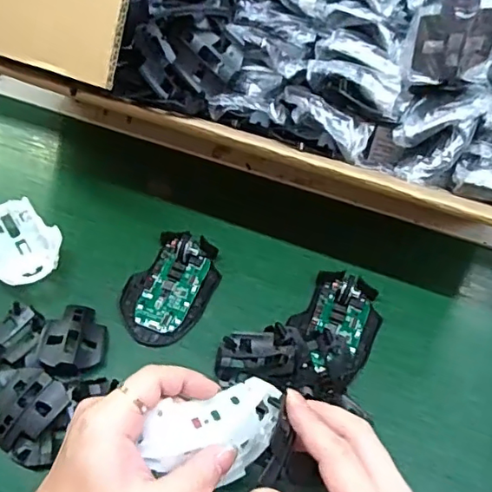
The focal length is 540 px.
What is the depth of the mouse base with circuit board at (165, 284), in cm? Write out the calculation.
Edge pixels: (206, 240), (133, 339)
Actual span ≈ 11.4 cm
Apparent span = √((206 − 133)² + (339 − 240)²) = 123 px
Distance from the camera = focal length × actual span / apparent span = 540 × 11.4 / 123 = 50.0 cm
